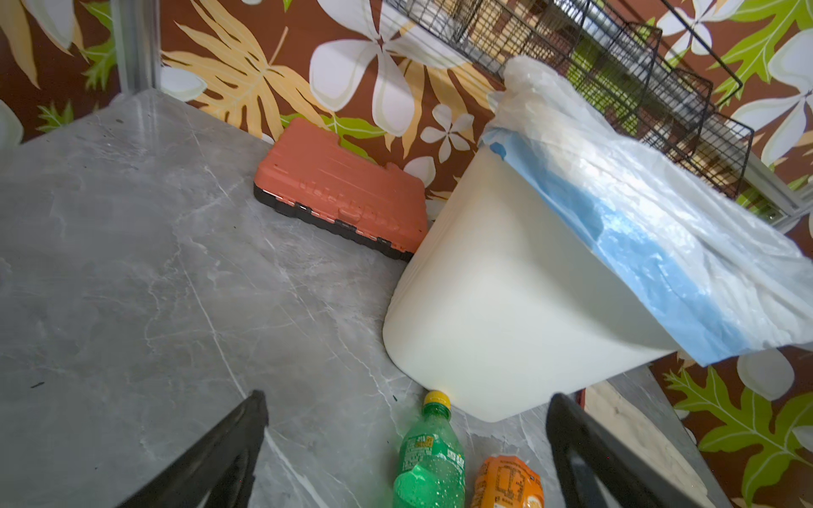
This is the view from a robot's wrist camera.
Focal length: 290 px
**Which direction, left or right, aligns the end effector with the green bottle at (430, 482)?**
right

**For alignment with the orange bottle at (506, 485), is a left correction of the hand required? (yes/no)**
No.

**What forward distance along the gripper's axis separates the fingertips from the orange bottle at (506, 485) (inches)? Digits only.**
3.2

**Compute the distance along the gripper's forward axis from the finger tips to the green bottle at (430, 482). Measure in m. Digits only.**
0.067

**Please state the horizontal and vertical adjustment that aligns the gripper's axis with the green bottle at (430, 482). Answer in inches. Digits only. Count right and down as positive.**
[0.9, 6.8]

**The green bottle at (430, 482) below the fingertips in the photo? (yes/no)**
Yes.

